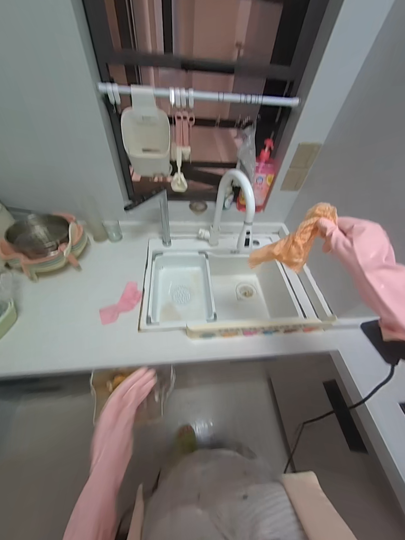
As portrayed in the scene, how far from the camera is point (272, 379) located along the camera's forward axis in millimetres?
1176

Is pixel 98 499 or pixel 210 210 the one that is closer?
pixel 98 499

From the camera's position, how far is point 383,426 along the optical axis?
513 mm

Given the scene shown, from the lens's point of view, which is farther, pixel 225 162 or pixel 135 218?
pixel 135 218

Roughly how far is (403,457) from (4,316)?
1.137m

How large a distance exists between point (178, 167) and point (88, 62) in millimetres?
351

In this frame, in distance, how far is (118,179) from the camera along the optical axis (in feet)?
2.516

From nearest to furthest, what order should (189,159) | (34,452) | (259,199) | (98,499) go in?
1. (98,499)
2. (189,159)
3. (259,199)
4. (34,452)

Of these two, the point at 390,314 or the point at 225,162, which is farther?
the point at 225,162

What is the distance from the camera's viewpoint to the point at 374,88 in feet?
1.805

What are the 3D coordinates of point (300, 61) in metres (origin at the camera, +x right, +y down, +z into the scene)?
(0.299, -0.634, 0.591)

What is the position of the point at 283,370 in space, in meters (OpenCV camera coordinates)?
(0.456, 0.562, 1.091)

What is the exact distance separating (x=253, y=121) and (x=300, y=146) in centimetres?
19.9

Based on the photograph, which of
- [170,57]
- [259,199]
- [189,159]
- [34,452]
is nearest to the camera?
[170,57]

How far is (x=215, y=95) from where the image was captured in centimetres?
60.3

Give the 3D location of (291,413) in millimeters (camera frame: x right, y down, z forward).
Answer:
(471, 756, 1024)

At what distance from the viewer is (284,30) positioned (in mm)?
577

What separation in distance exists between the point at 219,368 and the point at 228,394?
6.14 inches

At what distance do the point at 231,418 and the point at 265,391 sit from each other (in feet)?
0.834

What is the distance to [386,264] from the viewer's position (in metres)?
0.281

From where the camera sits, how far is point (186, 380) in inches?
47.72

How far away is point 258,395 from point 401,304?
116.3cm

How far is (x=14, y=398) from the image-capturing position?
1.129 metres
